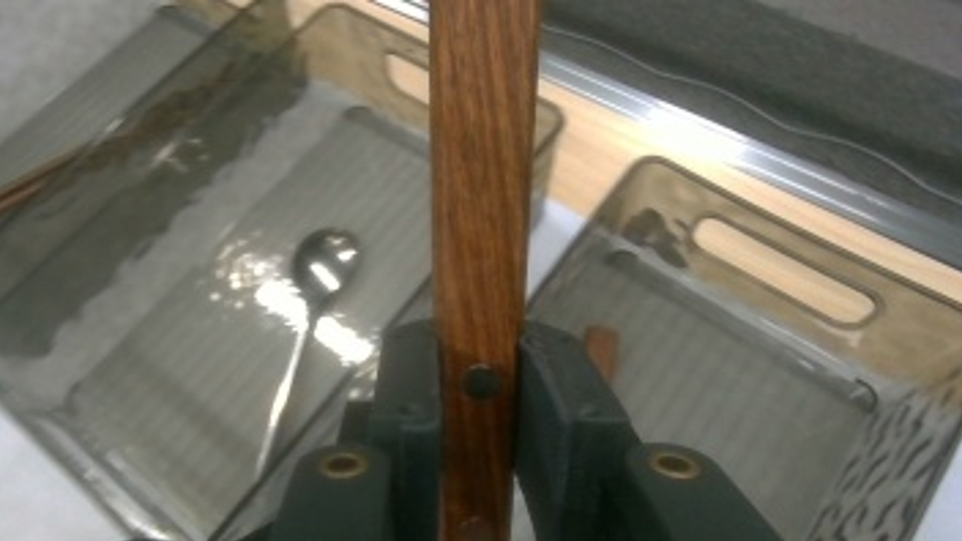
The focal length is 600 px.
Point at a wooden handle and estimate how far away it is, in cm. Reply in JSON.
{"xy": [485, 31], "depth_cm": 7.7}
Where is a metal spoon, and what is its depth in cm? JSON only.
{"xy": [323, 263], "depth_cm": 34.5}
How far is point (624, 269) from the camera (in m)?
0.330
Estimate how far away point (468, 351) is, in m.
0.084
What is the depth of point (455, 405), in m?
0.087
